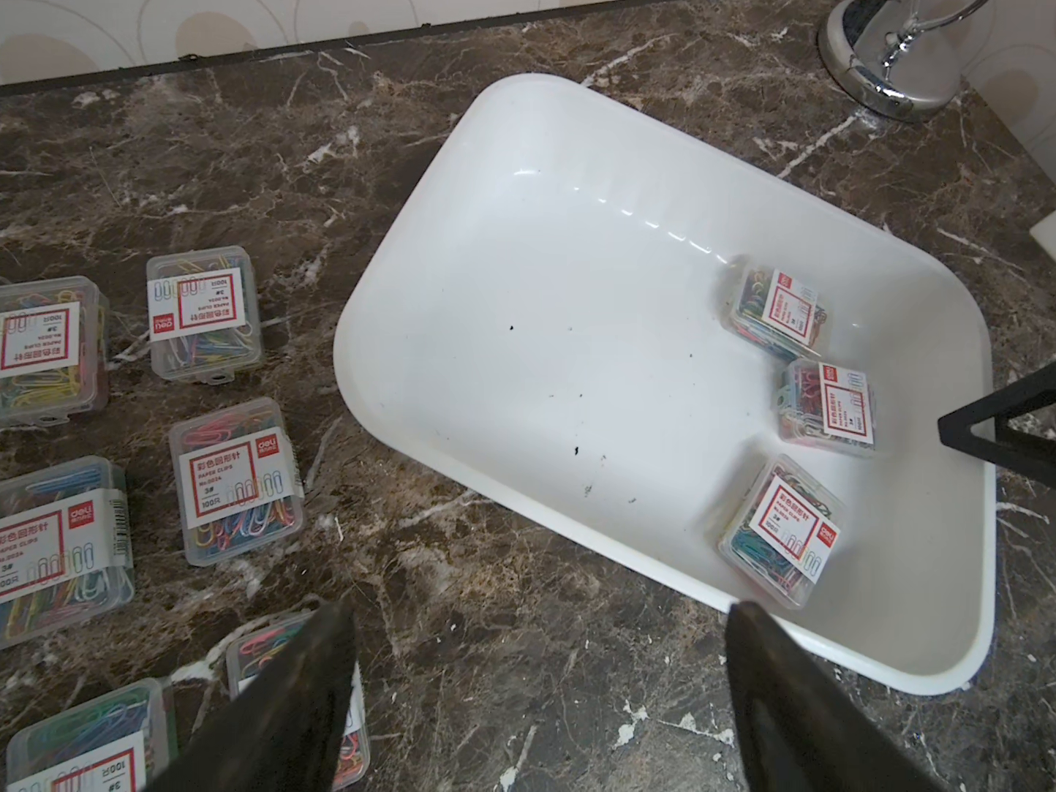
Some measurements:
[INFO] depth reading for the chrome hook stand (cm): 48.6
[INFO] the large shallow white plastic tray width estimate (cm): 34.7
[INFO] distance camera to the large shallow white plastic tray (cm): 32.0
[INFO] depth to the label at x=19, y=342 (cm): 25.2
